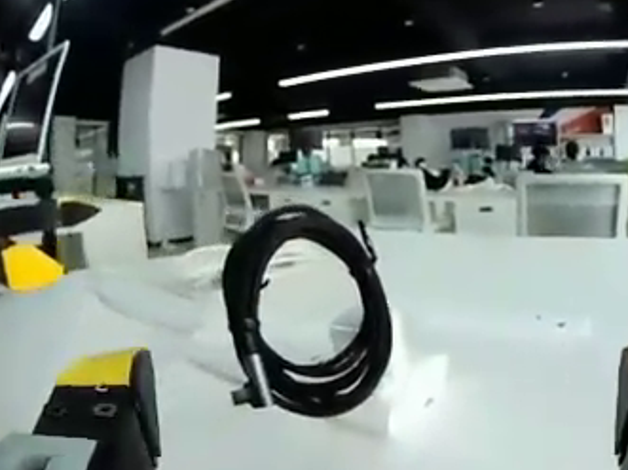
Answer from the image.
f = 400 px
Question: Could you estimate how far the spot at (475,328) is from the camera?
Answer: about 38.2 cm

Question: Estimate depth: the spot at (154,10).
Answer: about 369.6 cm

Question: Range to the spot at (346,446)?
Answer: about 22.3 cm

Question: How far are the spot at (553,347) and the spot at (346,446) from each other?
Answer: about 21.7 cm

Question: What is the depth value of the spot at (112,162)?
Answer: about 527.4 cm

